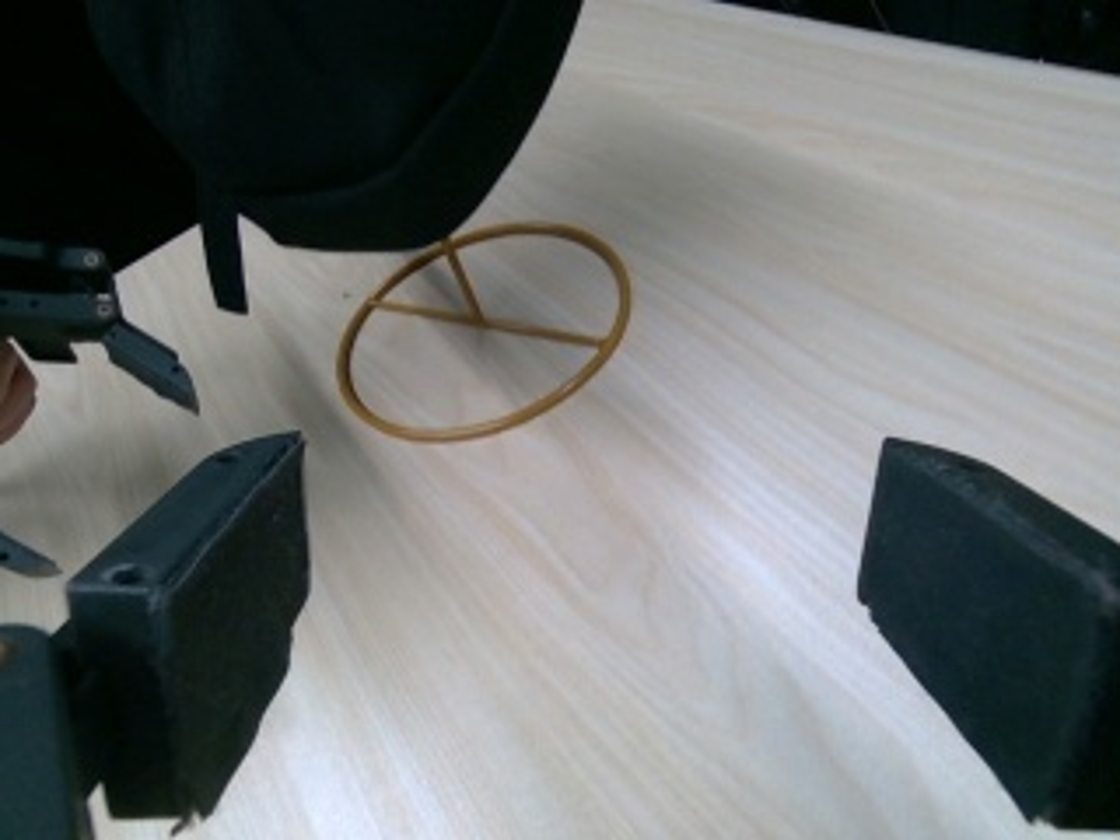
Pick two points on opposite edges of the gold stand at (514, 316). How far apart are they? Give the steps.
True size ≈ 15.9 cm
Edges: (346, 401), (622, 263)
Size in pixels = sqrt((622 - 346)^2 + (401 - 263)^2) = 309 px
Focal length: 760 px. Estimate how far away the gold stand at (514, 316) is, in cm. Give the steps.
Distance from the camera = focal length * true size / size in pixels = 760 * 15.9 / 309 = 39.1 cm
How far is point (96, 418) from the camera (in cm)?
45.8
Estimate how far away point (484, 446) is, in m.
0.344
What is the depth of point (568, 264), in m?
0.413
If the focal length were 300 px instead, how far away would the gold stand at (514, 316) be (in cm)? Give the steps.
Distance from the camera = focal length * true size / size in pixels = 300 * 15.9 / 309 = 15.4 cm
